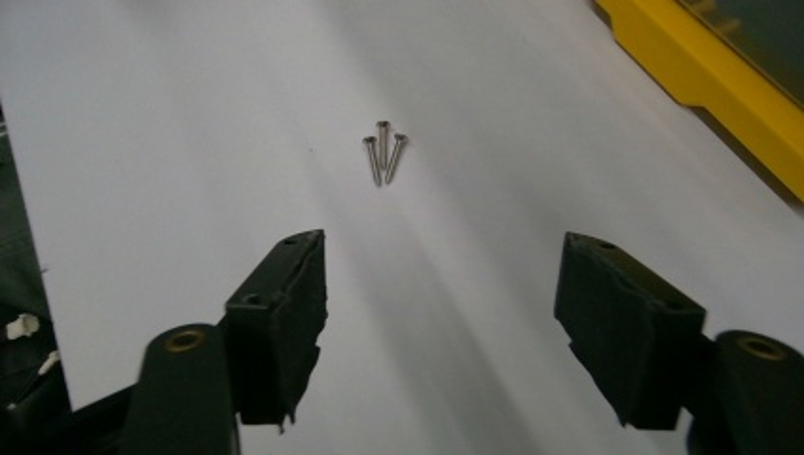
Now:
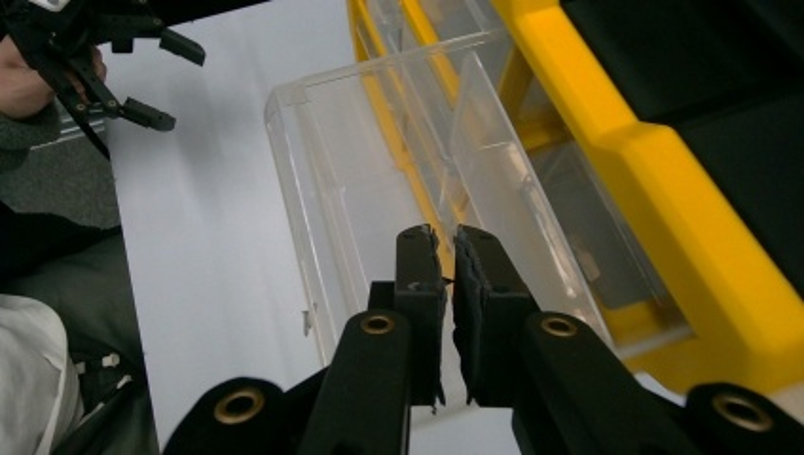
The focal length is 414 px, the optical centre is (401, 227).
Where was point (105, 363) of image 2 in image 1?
[11, 332]
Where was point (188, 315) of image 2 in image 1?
[134, 190]
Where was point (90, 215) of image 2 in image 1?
hidden
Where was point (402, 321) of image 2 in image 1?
on the gripper
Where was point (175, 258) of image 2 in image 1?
[100, 102]
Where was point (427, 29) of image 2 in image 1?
out of view
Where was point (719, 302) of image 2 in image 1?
out of view
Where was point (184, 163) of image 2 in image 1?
out of view
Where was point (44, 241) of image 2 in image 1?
out of view
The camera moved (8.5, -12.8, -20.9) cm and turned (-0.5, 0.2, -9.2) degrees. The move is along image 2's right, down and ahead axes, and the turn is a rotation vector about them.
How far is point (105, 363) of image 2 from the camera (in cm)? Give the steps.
Same point in image 1: (11, 332)
Lens distortion: small
Corrected for the turn = (11, 332) rotated by (0.5, -0.2, 9.2) degrees = (-3, 265)
Disparity in x = -3 − 105 = -108 px
Pixels from centre = -3 − 401 = -404 px
Depth = (focal length × move right − pixels from centre × move ahead) / disparity = (414 × 8.5 − (-404) × (-20.9)) / (-108) = (3519 − 8443.6) / (-108) = -4924.6 / (-108) = 45.6 cm
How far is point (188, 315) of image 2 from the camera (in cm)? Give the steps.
Same point in image 1: (134, 190)
Lens distortion: small
Corrected for the turn = (134, 190) rotated by (0.5, -0.2, 9.2) degrees = (141, 144)
Disparity in y = 144 − 315 = -171 px
Pixels from centre = 144 − 227 = -83 px
Depth = (focal length × move down − pixels from centre × move ahead) / disparity = (414 × (-12.8) − (-83) × (-20.9)) / (-171) = (-5299.2 − 1734.7) / (-171) = -7033.9 / (-171) = 41.1 cm
